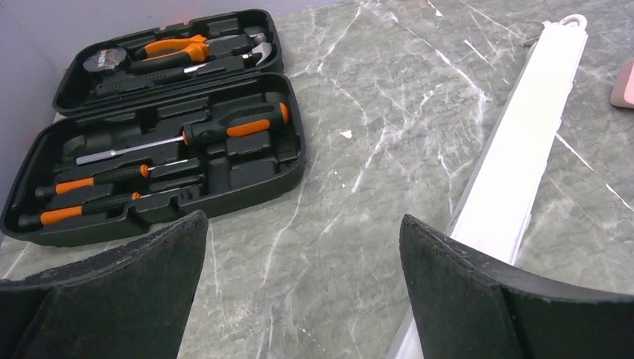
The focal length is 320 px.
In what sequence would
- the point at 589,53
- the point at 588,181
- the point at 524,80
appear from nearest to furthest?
the point at 524,80
the point at 588,181
the point at 589,53

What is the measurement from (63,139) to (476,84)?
0.43 meters

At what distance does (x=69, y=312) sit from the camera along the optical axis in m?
0.07

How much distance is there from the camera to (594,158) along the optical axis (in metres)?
0.27

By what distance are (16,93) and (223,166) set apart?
0.30 m

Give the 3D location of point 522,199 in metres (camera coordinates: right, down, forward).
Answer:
(0.107, 0.009, 0.166)

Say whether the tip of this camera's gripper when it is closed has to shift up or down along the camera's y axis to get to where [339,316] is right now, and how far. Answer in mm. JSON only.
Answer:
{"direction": "down", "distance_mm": 73}

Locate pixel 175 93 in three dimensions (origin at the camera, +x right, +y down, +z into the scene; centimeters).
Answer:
(-14.7, -9.2, 33.5)

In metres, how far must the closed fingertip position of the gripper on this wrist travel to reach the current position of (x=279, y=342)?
0.11

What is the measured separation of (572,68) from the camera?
222mm

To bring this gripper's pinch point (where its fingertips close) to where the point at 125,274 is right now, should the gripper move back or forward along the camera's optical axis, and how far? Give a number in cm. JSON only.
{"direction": "back", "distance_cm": 6.4}

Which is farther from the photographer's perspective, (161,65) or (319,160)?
(161,65)

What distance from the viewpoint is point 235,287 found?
0.773 ft

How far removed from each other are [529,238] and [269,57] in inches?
12.26

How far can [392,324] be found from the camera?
0.685 ft

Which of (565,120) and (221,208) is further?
(565,120)

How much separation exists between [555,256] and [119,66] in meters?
0.48

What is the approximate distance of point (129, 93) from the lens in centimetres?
33.8

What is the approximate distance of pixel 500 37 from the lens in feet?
1.26

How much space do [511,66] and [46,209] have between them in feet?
1.56

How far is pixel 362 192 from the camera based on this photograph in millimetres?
273

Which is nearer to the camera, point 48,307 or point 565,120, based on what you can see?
point 48,307

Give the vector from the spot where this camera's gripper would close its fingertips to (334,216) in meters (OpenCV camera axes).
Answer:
(0.021, 0.011, 0.113)

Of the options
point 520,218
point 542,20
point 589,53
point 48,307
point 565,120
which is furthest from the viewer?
point 542,20

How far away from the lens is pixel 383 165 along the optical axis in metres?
0.29

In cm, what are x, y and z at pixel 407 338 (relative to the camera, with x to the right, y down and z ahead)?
(3.8, 6.6, 13.5)
